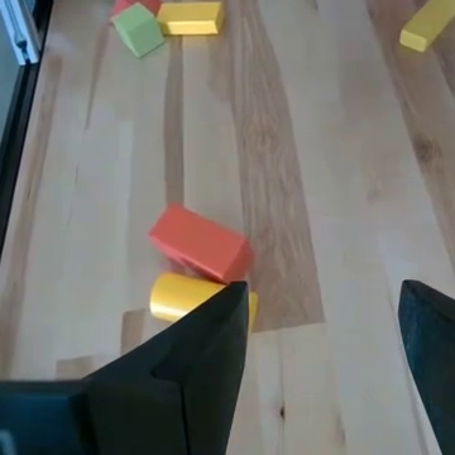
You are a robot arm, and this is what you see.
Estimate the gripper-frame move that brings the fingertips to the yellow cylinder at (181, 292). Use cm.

7.6 centimeters left, then 6.8 centimeters down, then 12.6 centimeters forward.

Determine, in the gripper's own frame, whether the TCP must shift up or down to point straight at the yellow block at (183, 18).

Up.

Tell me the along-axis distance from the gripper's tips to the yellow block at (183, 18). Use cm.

33.3 centimeters.

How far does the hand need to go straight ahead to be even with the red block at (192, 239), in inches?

5.8 inches.

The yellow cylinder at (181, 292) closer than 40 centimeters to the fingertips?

Yep.

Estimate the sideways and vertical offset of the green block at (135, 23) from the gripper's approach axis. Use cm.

15.0 centimeters left, then 10.3 centimeters up.

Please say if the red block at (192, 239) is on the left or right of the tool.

Left.

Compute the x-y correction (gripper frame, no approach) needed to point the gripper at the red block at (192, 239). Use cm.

7.2 centimeters left, then 4.2 centimeters down.

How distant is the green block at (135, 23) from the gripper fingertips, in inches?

14.5 inches.

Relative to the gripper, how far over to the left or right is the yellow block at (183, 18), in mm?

109 millimeters left.

